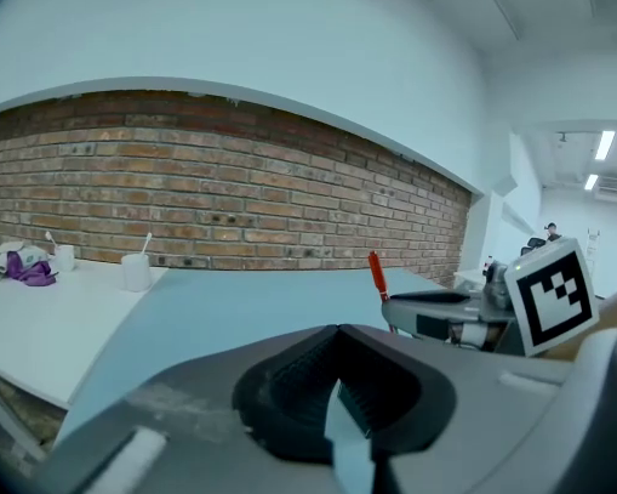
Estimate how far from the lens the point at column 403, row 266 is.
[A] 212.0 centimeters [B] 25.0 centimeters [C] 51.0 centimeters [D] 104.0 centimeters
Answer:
D
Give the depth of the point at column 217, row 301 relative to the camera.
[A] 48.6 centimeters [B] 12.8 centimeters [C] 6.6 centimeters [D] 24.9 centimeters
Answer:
A
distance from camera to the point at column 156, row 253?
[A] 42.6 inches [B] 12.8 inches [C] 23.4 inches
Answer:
C
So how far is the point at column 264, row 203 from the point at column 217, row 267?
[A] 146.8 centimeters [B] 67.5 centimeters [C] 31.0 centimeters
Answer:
C
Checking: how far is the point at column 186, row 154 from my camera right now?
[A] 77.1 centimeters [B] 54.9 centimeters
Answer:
B
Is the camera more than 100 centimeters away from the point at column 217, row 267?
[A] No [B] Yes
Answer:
A
